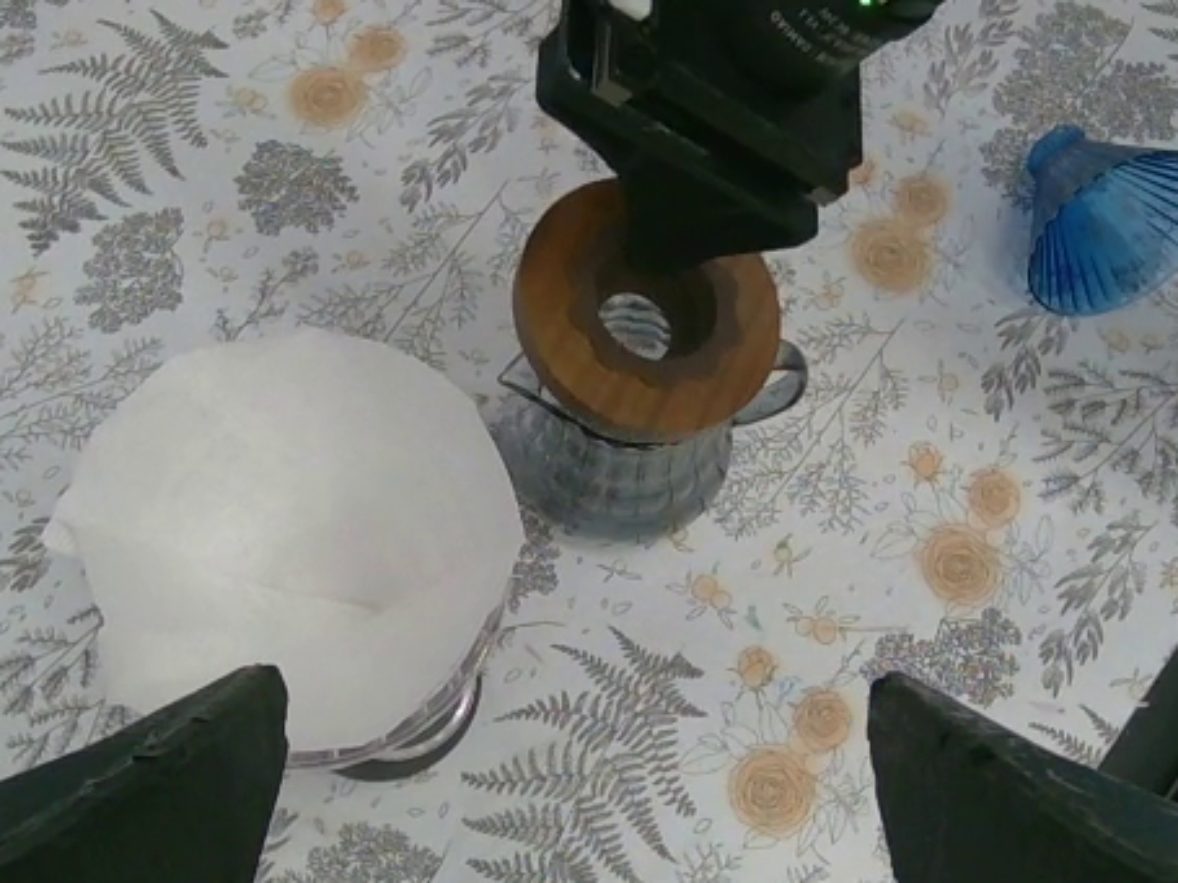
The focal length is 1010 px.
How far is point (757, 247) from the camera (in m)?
0.33
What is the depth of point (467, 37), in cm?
55.7
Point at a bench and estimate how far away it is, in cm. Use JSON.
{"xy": [840, 581], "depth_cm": 49.0}
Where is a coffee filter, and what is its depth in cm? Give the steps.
Position in the image: (296, 542)
Edges: (78, 465), (501, 612)
Apparent size = sqrt((501 - 78)**2 + (612 - 465)**2) = 448 px
Actual size ~ 10.8 cm
Distance = focal length * actual size / apparent size = 1010 * 10.8 / 448 = 24.3 cm
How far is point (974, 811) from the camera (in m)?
0.11
